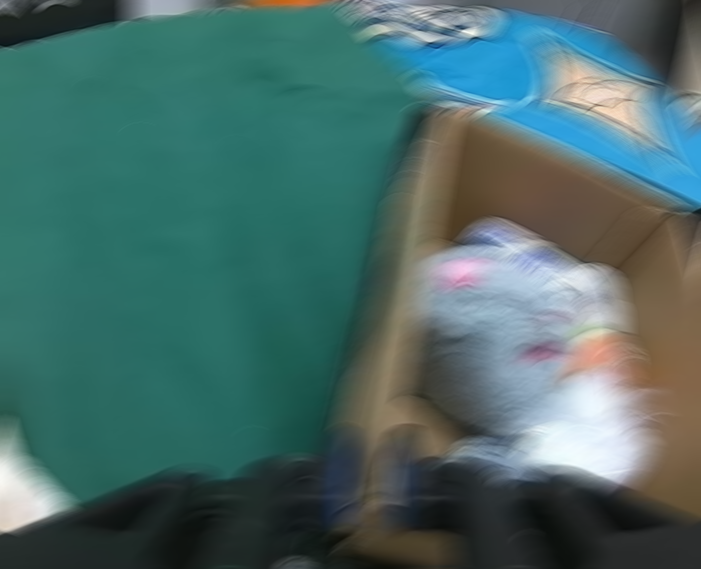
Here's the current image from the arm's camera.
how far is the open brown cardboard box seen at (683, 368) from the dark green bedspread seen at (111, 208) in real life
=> 34.2 cm.
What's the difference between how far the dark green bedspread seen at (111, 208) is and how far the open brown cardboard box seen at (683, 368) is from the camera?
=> 8.9 cm.
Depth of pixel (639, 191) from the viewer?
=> 23.7 cm.
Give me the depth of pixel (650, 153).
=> 44.9 cm.
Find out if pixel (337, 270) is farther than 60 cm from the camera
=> No.
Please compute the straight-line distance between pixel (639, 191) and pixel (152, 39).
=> 41.8 cm.
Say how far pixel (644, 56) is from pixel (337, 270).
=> 71.4 cm.
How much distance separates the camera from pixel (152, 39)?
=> 39.6 cm.
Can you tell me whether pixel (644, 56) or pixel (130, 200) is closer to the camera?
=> Pixel (130, 200).
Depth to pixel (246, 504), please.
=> 7.9 cm.
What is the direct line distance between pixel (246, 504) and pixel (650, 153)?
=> 53.4 cm.
